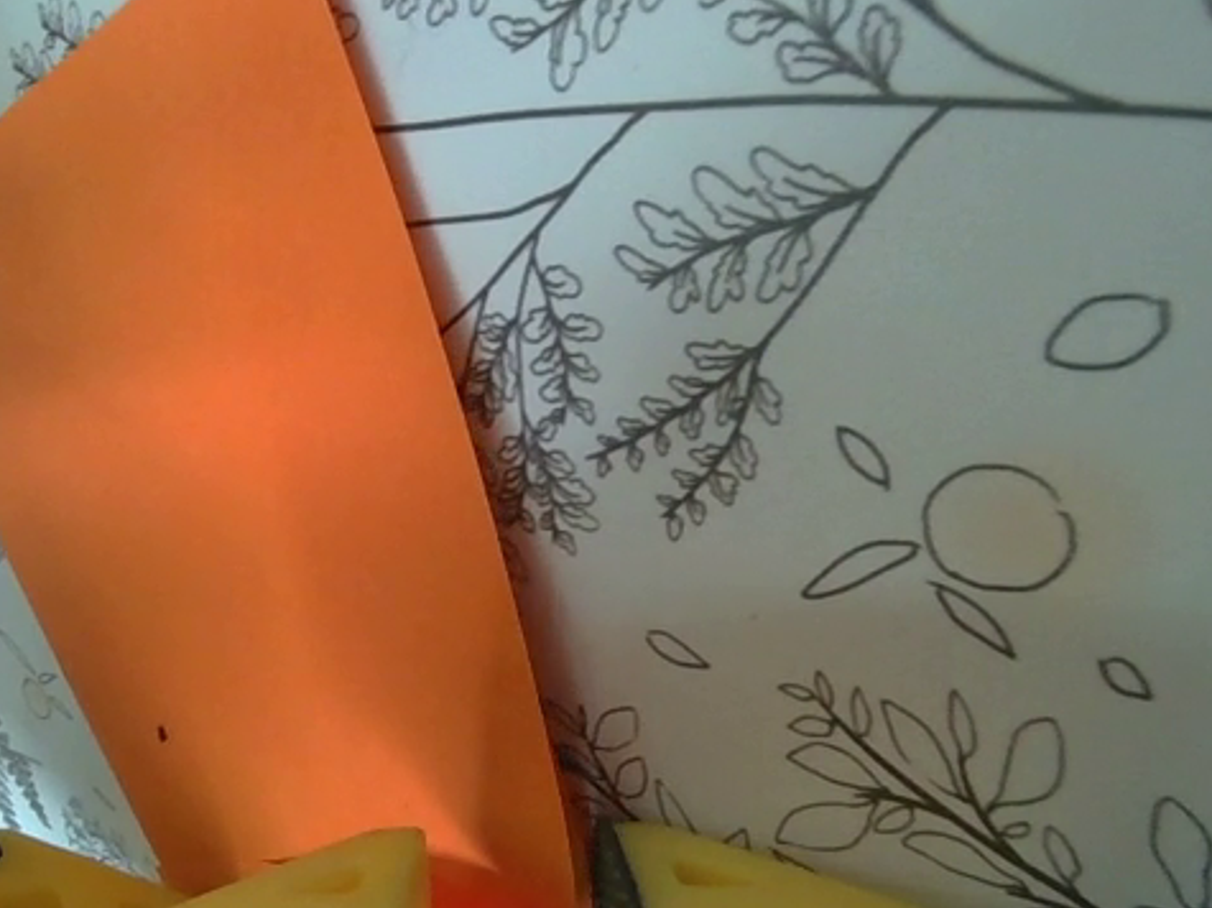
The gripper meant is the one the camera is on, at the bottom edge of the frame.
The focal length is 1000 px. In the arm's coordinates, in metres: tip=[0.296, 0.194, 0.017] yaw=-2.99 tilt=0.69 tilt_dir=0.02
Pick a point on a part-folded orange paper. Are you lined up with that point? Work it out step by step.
Part-folded orange paper: at (154, 297)
Spot straight below the gripper: (543, 846)
Error right in the image ≈ -0.052 m
Error up in the image ≈ 0.048 m
Image right, in the arm's axes = (cos(yaw), sin(yaw)) = (cos(-2.99), sin(-2.99)) = (-0.989, -0.151)
Image up, in the arm's axes = (-sin(yaw), cos(yaw)) = (0.151, -0.989)
Move = error right × image right + error up × image up = -0.052 × (-0.989, -0.151) + 0.048 × (0.151, -0.989) = (0.059, -0.040) m
New position = tip + move = (0.296, 0.194) + (0.059, -0.040) = (0.355, 0.154) m
Length of the move = √(0.059² + (-0.040)²) = 0.071 m
Lined up (within 0.02 m)? 0.071 ≥ 0.02, so no
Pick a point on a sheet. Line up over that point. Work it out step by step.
Sheet: at (863, 215)
Spot straight below the gripper: (543, 846)
Error right in the image ≈ 0.023 m
Error up in the image ≈ 0.060 m
Image right, in the arm's axes = (cos(yaw), sin(yaw)) = (cos(-2.99), sin(-2.99)) = (-0.989, -0.151)
Image up, in the arm's axes = (-sin(yaw), cos(yaw)) = (0.151, -0.989)
Move = error right × image right + error up × image up = 0.023 × (-0.989, -0.151) + 0.060 × (0.151, -0.989) = (-0.014, -0.063) m
New position = tip + move = (0.296, 0.194) + (-0.014, -0.063) = (0.282, 0.131) m
Length of the move = √((-0.014)² + (-0.063)²) = 0.065 m
Lined up to begin with (within 0.02 m)? 0.065 ≥ 0.02, so no
